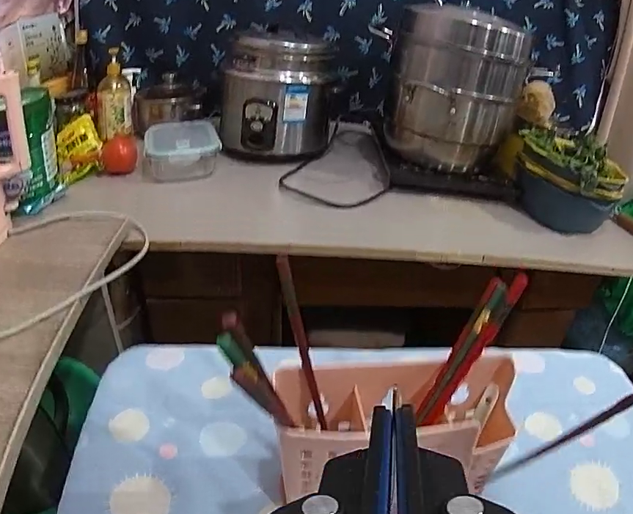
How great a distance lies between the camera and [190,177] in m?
0.833

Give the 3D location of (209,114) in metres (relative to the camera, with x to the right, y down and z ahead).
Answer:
(-0.270, -0.351, 1.053)

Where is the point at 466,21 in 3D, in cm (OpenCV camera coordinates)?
(24.8, -43.0, 69.9)

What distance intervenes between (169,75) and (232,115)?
0.938 ft

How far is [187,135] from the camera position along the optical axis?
857mm

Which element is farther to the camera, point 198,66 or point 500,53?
point 198,66

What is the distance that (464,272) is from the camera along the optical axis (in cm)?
84.0

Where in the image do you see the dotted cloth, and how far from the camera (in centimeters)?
(158, 456), 39.2 centimeters

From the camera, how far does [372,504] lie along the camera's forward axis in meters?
0.078

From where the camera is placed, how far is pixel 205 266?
82.2 cm

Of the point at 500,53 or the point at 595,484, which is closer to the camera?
the point at 595,484

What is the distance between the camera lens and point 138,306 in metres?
0.874

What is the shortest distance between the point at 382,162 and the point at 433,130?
0.446ft

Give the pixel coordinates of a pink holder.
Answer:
[488, 434]

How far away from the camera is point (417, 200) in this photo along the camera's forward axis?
2.753 ft

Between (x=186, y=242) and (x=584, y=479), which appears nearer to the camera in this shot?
(x=584, y=479)

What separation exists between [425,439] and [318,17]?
103.3cm

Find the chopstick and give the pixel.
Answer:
[575, 434]

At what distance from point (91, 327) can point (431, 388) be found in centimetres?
61.1

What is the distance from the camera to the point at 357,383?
328 millimetres
